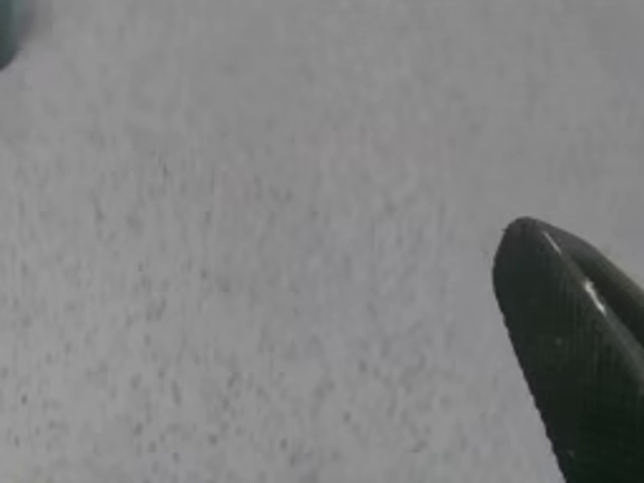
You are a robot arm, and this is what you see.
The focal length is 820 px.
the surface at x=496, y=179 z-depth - 494 mm
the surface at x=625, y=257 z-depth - 460 mm
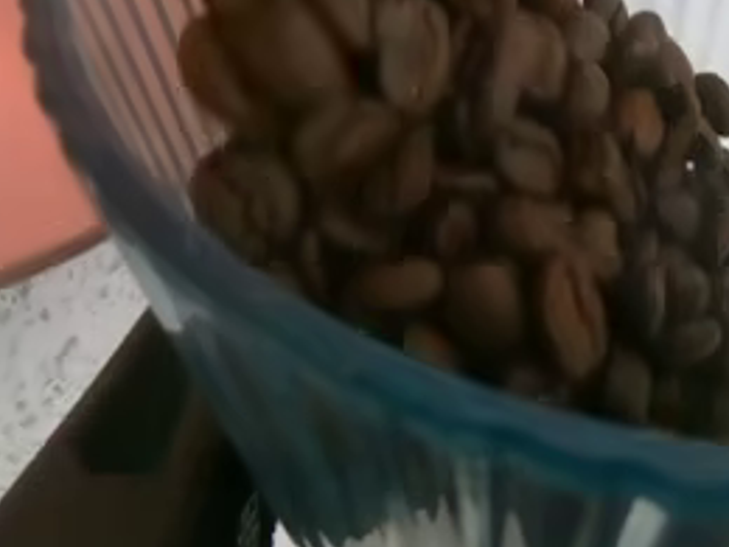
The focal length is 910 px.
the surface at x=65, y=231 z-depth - 92 mm
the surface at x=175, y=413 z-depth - 85 mm
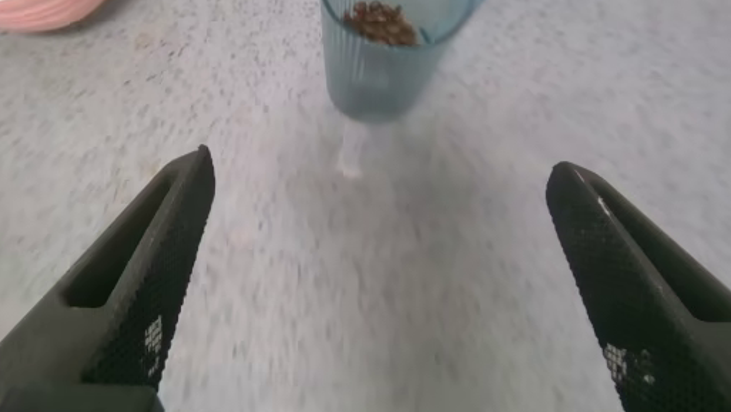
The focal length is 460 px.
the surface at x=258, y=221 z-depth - 308 mm
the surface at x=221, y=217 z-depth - 306 mm
